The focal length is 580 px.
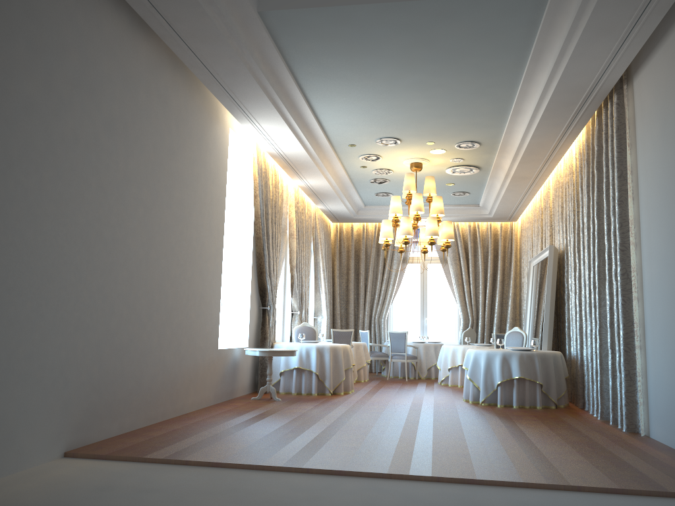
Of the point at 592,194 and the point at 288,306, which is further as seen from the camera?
the point at 288,306

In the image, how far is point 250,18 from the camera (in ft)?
20.0

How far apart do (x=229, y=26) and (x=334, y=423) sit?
14.7 ft

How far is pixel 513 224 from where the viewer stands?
15541mm

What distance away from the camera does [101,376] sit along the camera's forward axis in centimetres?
544

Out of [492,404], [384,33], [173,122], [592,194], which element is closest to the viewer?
[384,33]

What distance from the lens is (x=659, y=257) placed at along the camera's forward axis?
6.13 metres

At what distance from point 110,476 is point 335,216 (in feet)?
37.6

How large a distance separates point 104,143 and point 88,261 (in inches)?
44.4

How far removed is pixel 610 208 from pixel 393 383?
6374 millimetres

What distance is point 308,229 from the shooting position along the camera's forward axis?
530 inches

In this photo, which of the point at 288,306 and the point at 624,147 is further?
the point at 288,306

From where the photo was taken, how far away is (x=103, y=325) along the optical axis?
547 cm

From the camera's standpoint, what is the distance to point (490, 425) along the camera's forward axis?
6.91m

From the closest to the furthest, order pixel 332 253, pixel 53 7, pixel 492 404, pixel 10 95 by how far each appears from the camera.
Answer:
pixel 10 95, pixel 53 7, pixel 492 404, pixel 332 253

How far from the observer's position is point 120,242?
575cm

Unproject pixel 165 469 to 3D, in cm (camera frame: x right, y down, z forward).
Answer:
(-134, 169, 456)

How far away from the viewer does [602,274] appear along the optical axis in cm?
782

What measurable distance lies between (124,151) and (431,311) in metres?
17.7

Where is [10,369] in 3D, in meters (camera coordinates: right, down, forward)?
(-2.39, 0.85, 4.27)

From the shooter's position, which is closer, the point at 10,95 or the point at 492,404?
the point at 10,95

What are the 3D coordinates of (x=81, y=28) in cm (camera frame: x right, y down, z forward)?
(-224, -196, 511)

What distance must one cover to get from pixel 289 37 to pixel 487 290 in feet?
34.2
